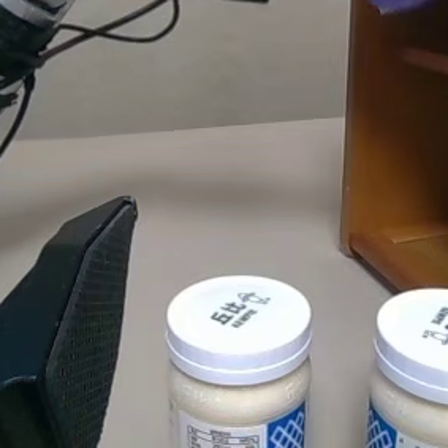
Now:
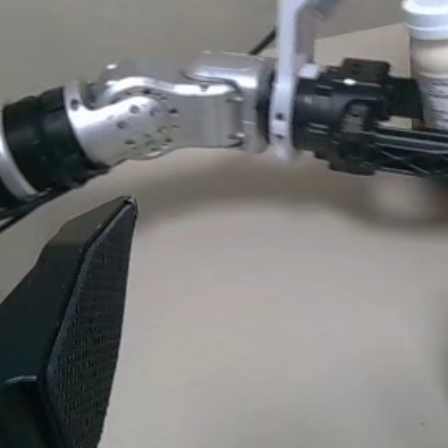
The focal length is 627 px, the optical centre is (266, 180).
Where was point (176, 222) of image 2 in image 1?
hidden
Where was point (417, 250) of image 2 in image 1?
[334, 329]
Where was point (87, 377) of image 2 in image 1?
on the gripper
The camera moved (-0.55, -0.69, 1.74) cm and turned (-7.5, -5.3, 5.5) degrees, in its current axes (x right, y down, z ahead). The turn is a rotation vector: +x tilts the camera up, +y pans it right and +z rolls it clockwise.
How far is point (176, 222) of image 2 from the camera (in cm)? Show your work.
Same point in image 1: hidden, so can't triangulate
Depth by eye ≈ 43.5 cm
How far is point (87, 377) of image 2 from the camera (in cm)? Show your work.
Same point in image 1: it moves with the camera, so can't triangulate
Depth by eye ≈ 8.1 cm
